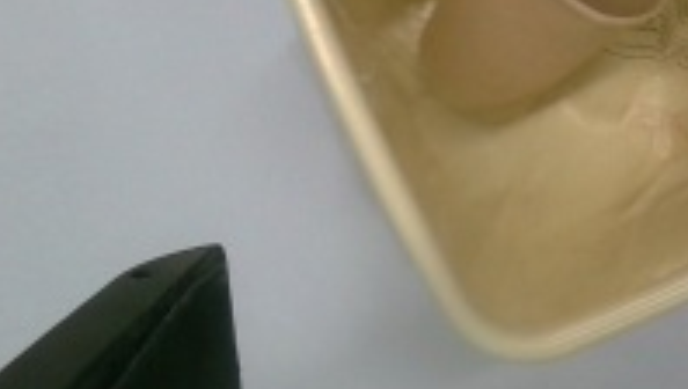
Prompt: What is the depth value of pixel (67, 234), in centimetres? Leave out the unit.
Response: 36.2

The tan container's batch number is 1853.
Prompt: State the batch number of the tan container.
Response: 1853

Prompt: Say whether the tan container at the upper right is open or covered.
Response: open

Prompt: Report the depth value at pixel (519, 158). Measure in centimetres. Leave out the unit.
Response: 32.9

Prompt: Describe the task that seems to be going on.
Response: possibly picking from or placing into a container

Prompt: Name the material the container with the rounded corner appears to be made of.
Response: plastic, by the look of it

Prompt: Which sits closer to the camera, the spot @ (509, 314) or pixel (529, 196), in this frame?
Response: spot @ (509, 314)

